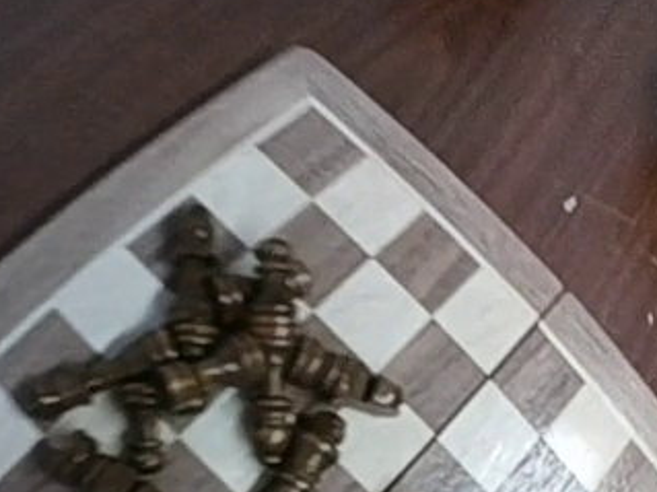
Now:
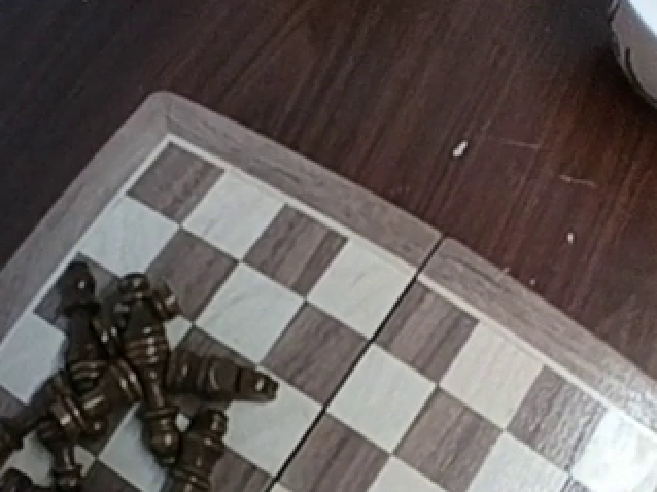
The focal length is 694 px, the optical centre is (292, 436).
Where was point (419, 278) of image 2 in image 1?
[539, 326]
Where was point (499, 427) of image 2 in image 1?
[586, 490]
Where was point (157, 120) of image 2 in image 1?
[298, 78]
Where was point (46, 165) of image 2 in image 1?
[146, 85]
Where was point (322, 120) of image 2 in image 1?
[449, 133]
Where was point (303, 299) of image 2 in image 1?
[430, 316]
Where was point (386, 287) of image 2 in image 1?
[509, 326]
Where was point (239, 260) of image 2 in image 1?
[371, 256]
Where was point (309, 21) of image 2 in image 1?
[448, 29]
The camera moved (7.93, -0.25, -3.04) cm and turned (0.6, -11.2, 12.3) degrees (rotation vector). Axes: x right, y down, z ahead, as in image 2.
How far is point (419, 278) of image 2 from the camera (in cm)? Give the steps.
Match in image 1: (539, 326)
Lens distortion: too large to triangulate
Depth by eye: about 25.5 cm
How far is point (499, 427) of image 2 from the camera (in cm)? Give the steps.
Match in image 1: (586, 490)
Lens distortion: too large to triangulate
Depth by eye: about 24.4 cm
